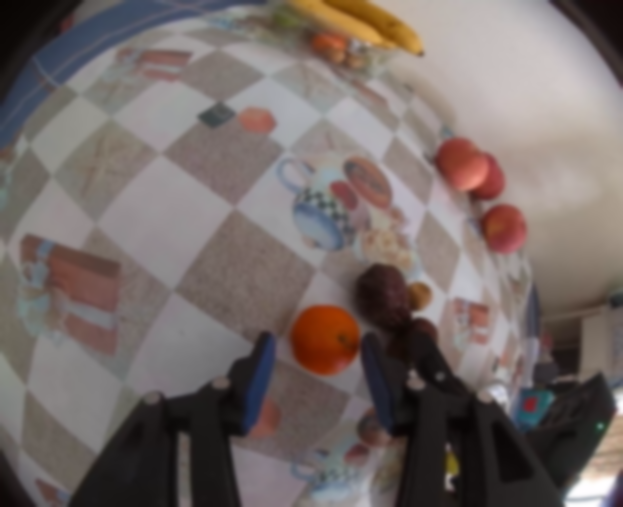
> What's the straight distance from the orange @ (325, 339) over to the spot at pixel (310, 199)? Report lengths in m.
0.094m.
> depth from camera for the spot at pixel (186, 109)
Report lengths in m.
0.125m.
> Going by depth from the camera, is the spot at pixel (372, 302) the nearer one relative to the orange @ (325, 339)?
No.
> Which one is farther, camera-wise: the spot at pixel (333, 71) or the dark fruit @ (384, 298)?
The spot at pixel (333, 71).
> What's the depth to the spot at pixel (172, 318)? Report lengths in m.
0.109m.
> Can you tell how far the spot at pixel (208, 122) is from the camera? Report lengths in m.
0.132m.
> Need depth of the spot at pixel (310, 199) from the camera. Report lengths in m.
0.160m.
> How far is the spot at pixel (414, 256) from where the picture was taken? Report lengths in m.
0.199m.
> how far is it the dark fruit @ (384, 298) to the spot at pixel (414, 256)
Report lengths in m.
0.081m.
